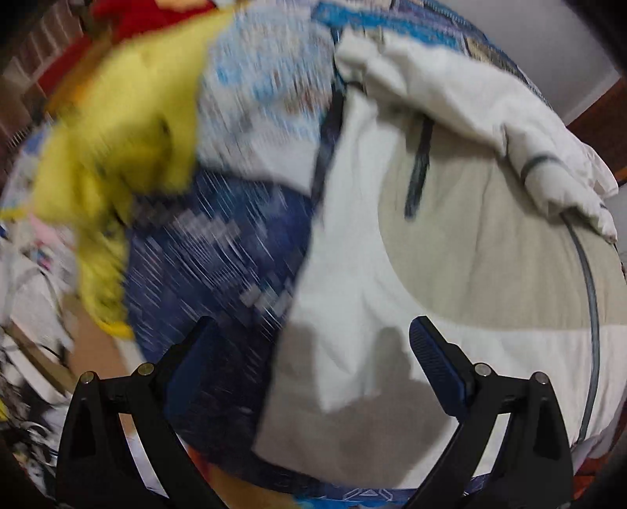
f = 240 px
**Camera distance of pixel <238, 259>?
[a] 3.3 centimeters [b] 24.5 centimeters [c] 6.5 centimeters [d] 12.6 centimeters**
[d] 12.6 centimeters

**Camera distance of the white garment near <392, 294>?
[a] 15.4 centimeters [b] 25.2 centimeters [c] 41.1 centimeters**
[a] 15.4 centimeters

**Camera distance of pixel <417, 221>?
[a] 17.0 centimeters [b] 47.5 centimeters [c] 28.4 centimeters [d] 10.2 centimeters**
[a] 17.0 centimeters

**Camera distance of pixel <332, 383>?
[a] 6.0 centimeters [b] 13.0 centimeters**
[b] 13.0 centimeters

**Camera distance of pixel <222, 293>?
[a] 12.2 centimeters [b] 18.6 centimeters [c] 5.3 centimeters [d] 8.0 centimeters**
[a] 12.2 centimeters

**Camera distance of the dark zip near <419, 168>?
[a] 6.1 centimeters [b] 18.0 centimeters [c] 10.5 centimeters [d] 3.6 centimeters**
[b] 18.0 centimeters

